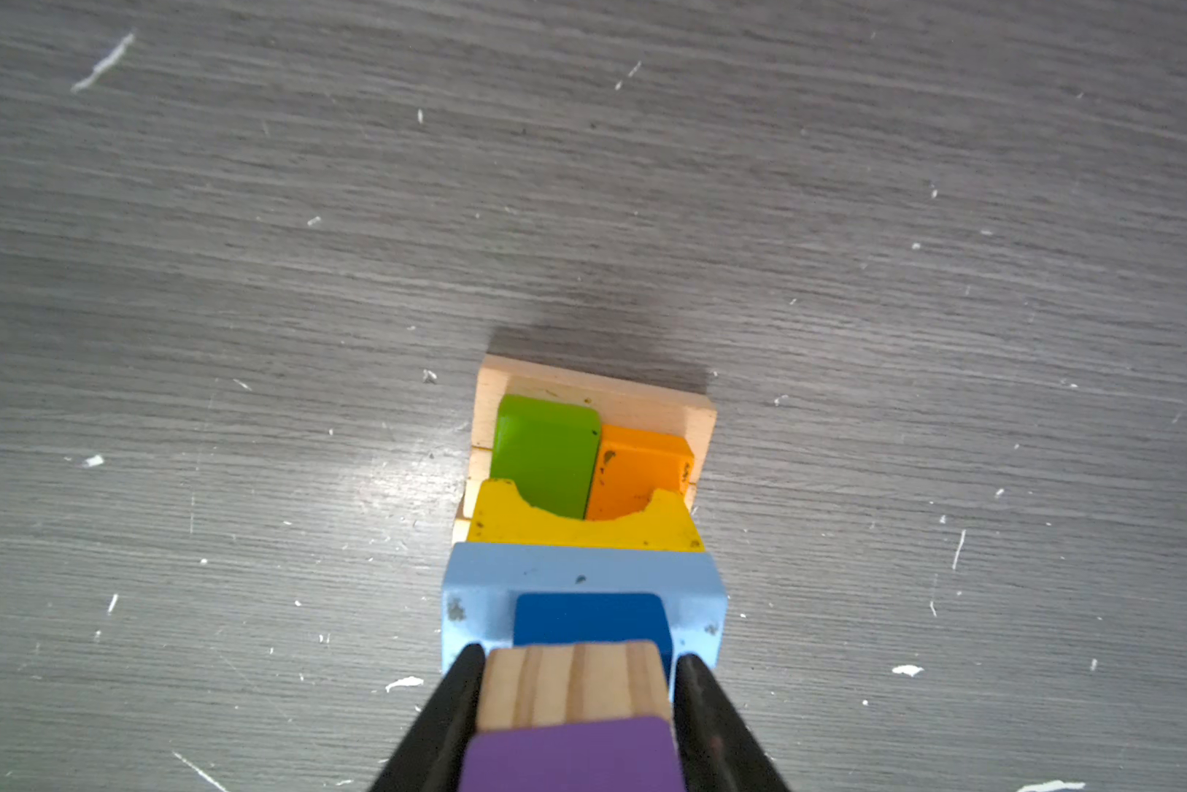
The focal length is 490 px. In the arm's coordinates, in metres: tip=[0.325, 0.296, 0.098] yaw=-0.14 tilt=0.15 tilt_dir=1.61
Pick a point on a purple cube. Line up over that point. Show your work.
Purple cube: at (572, 777)
Where the gripper would land: (583, 518)
Offset right in the image ≈ 0.000 m
Offset up in the image ≈ 0.013 m (measured in the arm's xy plane; from this camera angle, the point appears below the landing spot)
Image right, in the arm's axes = (cos(yaw), sin(yaw)) = (cos(-0.14), sin(-0.14)) = (0.990, -0.140)
Image up, in the arm's axes = (-sin(yaw), cos(yaw)) = (0.140, 0.990)
Move = offset right × image right + offset up × image up = 0.000 × (0.990, -0.140) + 0.013 × (0.140, 0.990) = (0.002, 0.013) m
New position = tip + move = (0.325, 0.296) + (0.002, 0.013) = (0.327, 0.309) m
Distance to move = √(0.002² + 0.013²) = 0.013 m
Lined up to begin with (within 0.02 m)? 0.013 < 0.02, so yes
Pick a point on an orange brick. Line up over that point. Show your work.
Orange brick: at (645, 460)
Where the gripper would land: (583, 518)
Offset right in the image ≈ 0.018 m
Offset up in the image ≈ 0.016 m
Image right, in the arm's axes = (cos(yaw), sin(yaw)) = (cos(-0.14), sin(-0.14)) = (0.990, -0.140)
Image up, in the arm's axes = (-sin(yaw), cos(yaw)) = (0.140, 0.990)
Move = offset right × image right + offset up × image up = 0.018 × (0.990, -0.140) + 0.016 × (0.140, 0.990) = (0.020, 0.013) m
New position = tip + move = (0.325, 0.296) + (0.020, 0.013) = (0.345, 0.309) m
Distance to move = √(0.020² + 0.013²) = 0.024 m
Lined up to begin with (within 0.02 m)? 0.024 ≥ 0.02, so no
